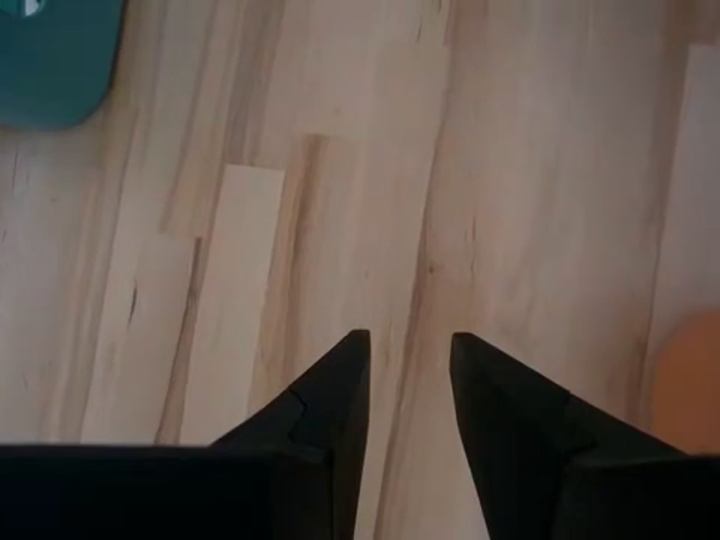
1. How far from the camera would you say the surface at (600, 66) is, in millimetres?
About 289 millimetres.
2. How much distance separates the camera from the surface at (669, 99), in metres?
Maybe 0.282 metres.
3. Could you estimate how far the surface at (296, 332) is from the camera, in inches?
Looks like 12.2 inches.
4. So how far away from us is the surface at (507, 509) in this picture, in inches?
About 3.0 inches.
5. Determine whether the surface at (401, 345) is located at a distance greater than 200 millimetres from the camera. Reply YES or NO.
YES
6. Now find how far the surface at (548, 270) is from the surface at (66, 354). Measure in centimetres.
It's about 32.3 centimetres.
